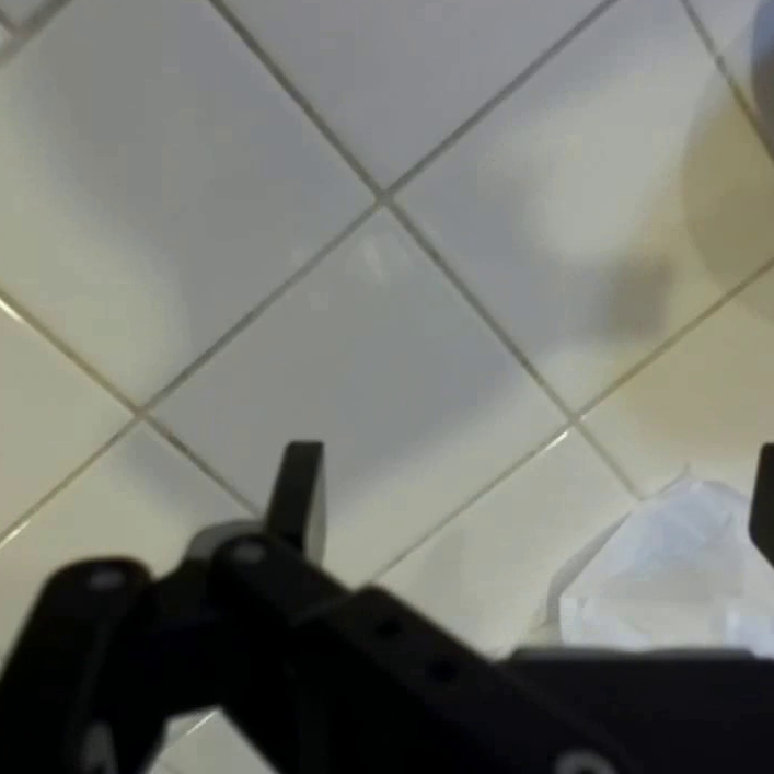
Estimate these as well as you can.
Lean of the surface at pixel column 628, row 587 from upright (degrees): 60
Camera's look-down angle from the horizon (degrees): 66
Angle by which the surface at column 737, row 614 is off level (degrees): 20
